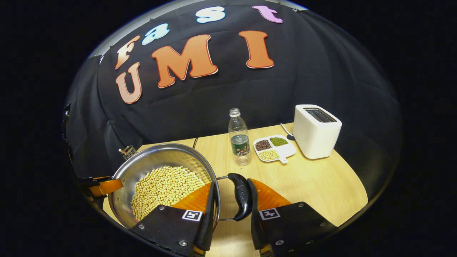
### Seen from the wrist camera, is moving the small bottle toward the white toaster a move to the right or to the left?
right

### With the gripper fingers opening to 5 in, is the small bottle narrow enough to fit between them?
yes

